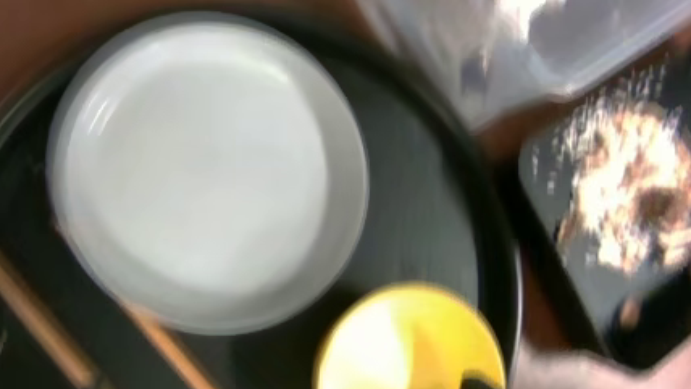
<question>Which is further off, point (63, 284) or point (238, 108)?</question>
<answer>Point (238, 108).</answer>
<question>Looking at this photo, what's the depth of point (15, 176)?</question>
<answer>About 29 cm.</answer>
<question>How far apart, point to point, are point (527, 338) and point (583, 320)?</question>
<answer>About 4 cm.</answer>
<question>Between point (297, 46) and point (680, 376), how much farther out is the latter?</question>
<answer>About 9 cm.</answer>
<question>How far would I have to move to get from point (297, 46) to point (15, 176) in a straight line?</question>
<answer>About 20 cm.</answer>
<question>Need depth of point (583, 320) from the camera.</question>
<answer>About 39 cm.</answer>
